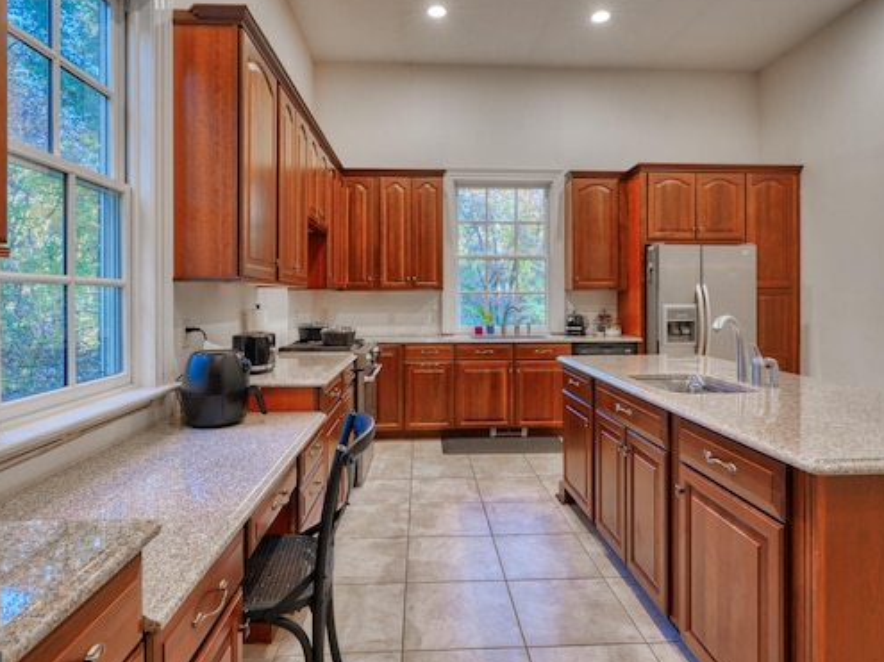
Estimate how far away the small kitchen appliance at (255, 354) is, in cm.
254.7
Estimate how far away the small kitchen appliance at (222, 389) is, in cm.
185.2
